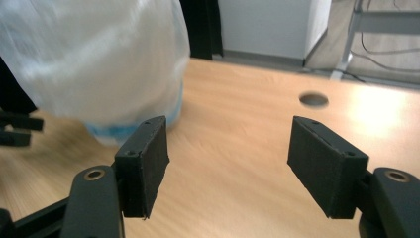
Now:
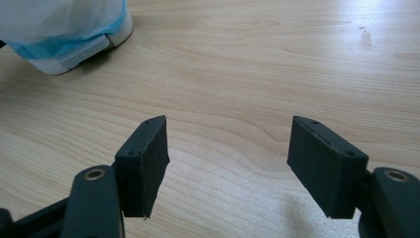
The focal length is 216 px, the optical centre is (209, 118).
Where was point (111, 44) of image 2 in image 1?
hidden
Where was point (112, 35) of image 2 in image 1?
hidden
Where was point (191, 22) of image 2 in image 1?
[231, 124]
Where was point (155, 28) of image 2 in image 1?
[198, 120]
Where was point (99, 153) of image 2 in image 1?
out of view
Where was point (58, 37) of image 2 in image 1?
[123, 124]
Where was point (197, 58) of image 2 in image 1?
[235, 169]
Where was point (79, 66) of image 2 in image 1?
hidden
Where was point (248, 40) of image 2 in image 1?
[280, 163]
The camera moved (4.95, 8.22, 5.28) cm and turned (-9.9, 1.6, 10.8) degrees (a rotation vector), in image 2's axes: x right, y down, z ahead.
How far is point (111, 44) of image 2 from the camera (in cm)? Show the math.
Match in image 1: hidden, so can't triangulate
Depth ≈ 31.5 cm
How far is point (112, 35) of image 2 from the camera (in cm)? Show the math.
Match in image 1: hidden, so can't triangulate
Depth ≈ 30.6 cm
